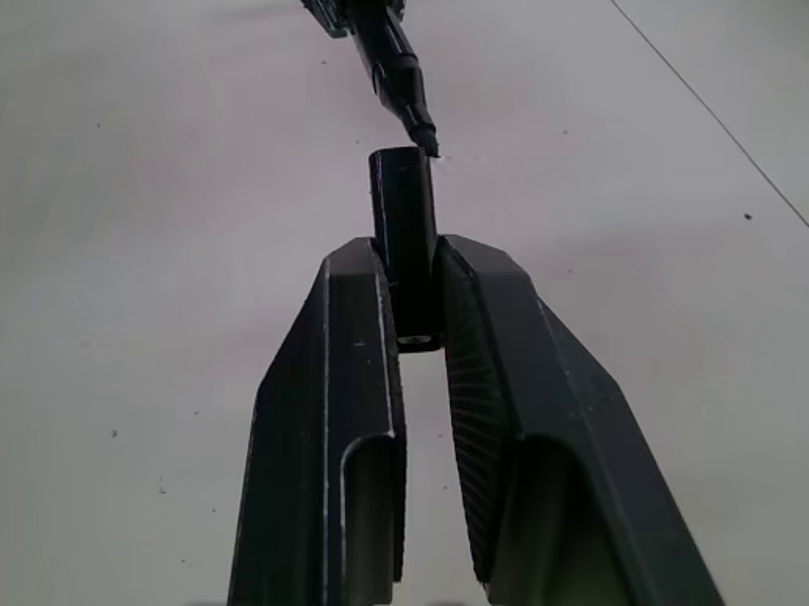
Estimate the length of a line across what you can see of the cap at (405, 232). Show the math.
Actual span ≈ 3.5 cm
Edge pixels: (398, 147), (415, 349)
Apparent span = √((415 - 398)² + (349 - 147)²) = 203 px
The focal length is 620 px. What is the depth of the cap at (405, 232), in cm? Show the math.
Distance = focal length · actual span / apparent span = 620 · 3.5 / 203 = 10.7 cm
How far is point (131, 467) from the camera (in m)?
0.168
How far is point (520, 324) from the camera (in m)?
0.069
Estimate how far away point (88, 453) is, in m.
0.169
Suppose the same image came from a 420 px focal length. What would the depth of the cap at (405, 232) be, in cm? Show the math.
Distance = focal length · actual span / apparent span = 420 · 3.5 / 203 = 7.2 cm
